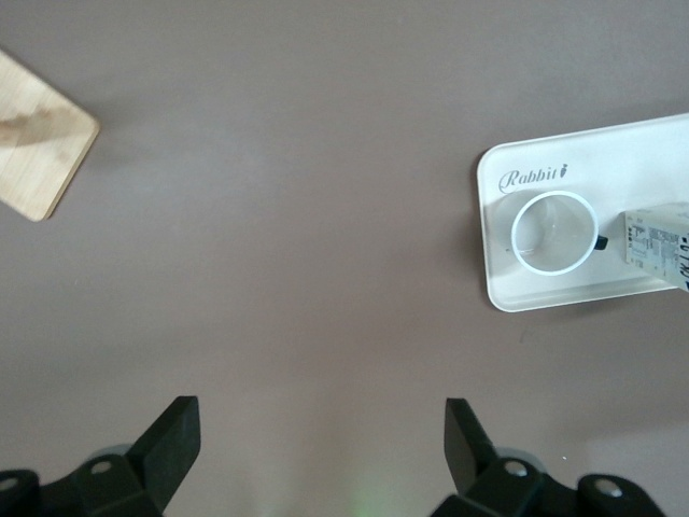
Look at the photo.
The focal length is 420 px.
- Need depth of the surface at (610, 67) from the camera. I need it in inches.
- 19.7 in
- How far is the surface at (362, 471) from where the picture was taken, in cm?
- 63.7 cm
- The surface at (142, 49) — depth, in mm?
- 505 mm
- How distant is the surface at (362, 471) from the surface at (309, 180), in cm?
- 44.3 cm
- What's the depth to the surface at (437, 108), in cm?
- 51.4 cm
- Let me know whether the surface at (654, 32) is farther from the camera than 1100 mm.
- No
